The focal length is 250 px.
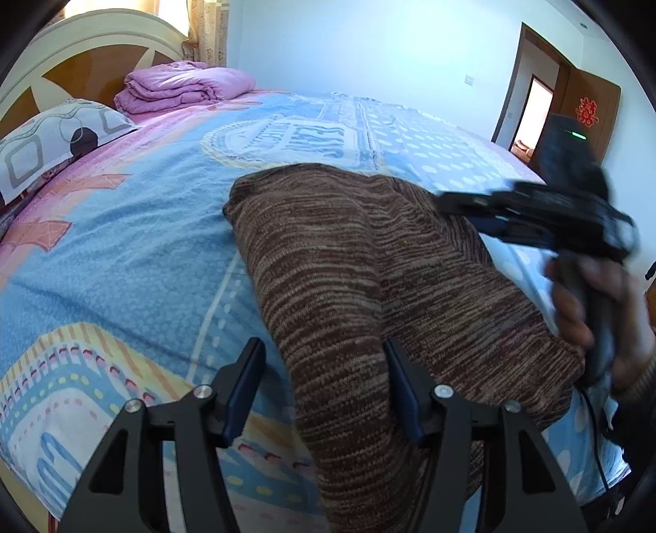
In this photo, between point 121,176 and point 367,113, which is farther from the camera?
point 367,113

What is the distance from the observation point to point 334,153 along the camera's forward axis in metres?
0.346

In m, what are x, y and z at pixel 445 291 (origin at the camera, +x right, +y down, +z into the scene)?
(0.074, 0.007, 0.137)

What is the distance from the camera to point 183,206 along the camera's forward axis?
20.2 cm

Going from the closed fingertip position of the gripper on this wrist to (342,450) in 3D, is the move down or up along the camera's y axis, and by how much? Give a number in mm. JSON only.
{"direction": "down", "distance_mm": 26}

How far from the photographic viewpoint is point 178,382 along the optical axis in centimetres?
10.4

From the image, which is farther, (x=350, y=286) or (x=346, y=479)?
(x=350, y=286)

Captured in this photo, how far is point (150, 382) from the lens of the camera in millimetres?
99

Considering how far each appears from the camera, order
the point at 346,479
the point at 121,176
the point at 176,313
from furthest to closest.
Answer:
the point at 121,176 > the point at 176,313 > the point at 346,479

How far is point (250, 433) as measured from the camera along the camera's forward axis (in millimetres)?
98

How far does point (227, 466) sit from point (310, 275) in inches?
3.81

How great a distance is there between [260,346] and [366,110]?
0.869m

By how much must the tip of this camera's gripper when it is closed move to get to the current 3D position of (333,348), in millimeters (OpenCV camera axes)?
(5, -10, -44)

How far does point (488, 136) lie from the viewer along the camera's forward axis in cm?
177.7

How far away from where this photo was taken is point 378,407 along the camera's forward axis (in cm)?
8.0

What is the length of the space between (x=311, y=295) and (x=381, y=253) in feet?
0.218

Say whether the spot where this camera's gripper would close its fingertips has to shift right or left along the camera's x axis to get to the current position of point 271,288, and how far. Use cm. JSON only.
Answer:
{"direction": "left", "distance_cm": 2.1}

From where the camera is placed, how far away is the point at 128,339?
0.110 m

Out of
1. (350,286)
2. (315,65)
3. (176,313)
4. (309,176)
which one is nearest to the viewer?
(350,286)

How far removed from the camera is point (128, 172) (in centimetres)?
24.5

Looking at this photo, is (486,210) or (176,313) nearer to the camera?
(176,313)

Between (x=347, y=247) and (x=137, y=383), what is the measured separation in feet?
0.428

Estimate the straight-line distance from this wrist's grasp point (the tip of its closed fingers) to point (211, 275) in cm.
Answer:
8.3

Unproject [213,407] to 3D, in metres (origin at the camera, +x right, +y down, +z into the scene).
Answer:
(-0.034, 0.041, 0.068)

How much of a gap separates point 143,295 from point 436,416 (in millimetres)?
167

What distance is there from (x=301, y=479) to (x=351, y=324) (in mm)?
78

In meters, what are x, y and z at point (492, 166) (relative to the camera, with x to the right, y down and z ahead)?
(0.488, -0.321, 0.534)
